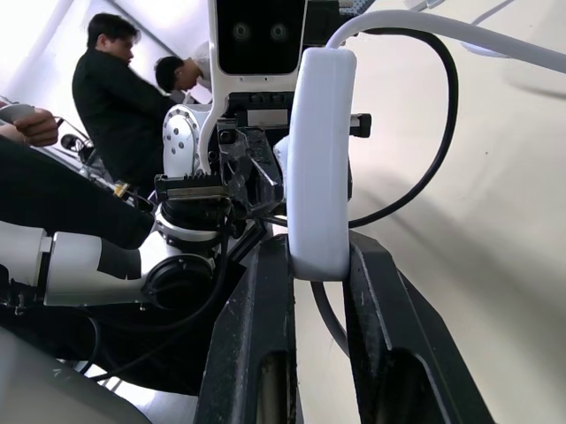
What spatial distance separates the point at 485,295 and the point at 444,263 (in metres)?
0.038

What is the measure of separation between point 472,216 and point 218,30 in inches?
8.07

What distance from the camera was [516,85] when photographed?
10.84 inches

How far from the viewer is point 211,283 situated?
1.141 feet

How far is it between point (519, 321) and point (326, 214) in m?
0.174

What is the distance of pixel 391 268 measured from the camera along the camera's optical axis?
7.3 cm

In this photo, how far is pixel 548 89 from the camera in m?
0.252

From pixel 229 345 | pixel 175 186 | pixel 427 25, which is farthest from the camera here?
pixel 175 186

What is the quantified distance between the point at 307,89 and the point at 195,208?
230 mm

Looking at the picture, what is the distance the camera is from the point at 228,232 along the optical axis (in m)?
0.325

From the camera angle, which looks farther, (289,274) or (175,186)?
(175,186)

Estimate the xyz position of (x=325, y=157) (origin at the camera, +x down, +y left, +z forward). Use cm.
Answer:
(-1.2, -1.1, 7.8)

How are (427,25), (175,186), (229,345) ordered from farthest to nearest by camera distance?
(175,186) > (427,25) > (229,345)

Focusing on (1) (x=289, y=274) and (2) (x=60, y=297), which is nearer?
(1) (x=289, y=274)

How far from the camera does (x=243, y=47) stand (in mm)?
160

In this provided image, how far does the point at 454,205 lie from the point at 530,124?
0.077 m

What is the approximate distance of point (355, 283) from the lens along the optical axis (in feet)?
0.246

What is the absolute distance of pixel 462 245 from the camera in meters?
0.239

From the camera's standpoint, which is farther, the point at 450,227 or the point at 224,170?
the point at 450,227

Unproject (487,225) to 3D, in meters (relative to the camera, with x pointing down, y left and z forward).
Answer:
(0.009, -0.140, 0.232)

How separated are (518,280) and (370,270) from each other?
176 mm

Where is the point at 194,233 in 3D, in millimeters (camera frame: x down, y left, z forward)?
(20, 76, 313)

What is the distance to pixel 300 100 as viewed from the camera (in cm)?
8.2
